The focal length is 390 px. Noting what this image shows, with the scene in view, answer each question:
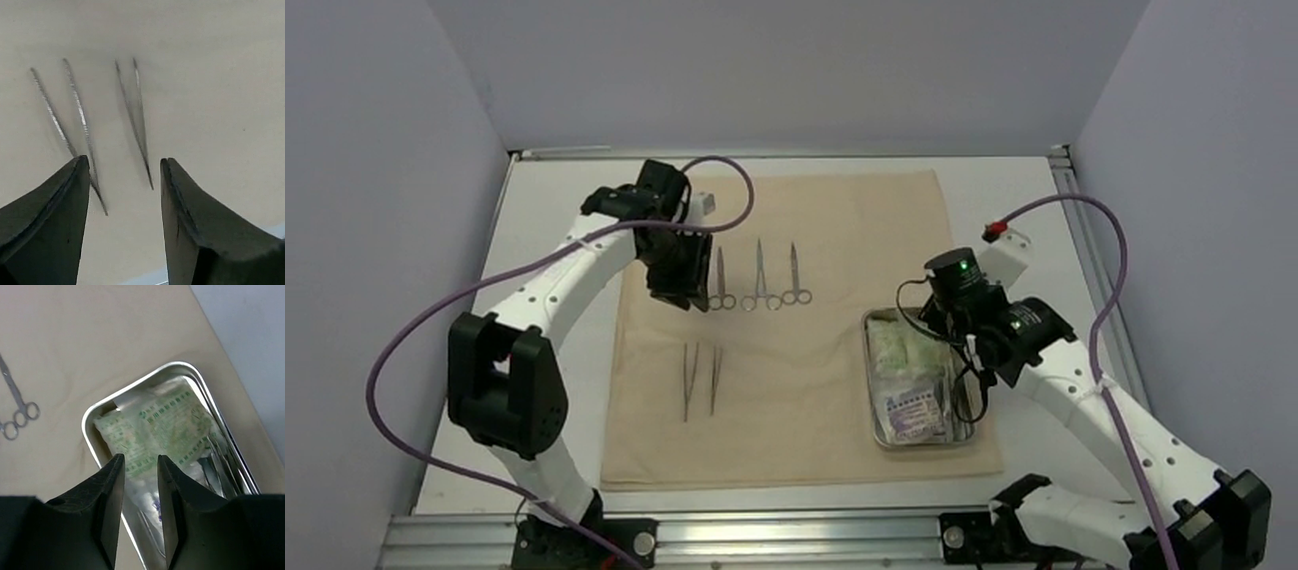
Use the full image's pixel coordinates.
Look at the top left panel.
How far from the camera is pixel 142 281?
0.40 meters

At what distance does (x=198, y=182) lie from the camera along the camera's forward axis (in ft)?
1.09

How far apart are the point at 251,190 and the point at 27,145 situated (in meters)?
0.20

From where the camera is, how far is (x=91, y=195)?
31.2 centimetres

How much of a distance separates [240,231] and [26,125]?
0.676 ft

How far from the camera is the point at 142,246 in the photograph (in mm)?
366

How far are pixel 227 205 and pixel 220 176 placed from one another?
4.0cm

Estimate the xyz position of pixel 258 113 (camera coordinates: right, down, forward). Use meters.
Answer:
(0.089, -0.022, 0.302)

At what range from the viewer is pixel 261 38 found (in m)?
0.26

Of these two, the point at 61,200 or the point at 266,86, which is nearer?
the point at 61,200

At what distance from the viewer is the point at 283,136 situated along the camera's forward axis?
324 mm

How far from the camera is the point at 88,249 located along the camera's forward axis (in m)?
0.35

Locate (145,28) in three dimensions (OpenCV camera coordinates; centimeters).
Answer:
(0.2, -7.0, 23.9)

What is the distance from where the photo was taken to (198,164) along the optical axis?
320 millimetres

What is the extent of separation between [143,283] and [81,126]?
8.15 inches

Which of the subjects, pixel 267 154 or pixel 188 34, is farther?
pixel 267 154

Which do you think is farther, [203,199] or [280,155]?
[280,155]
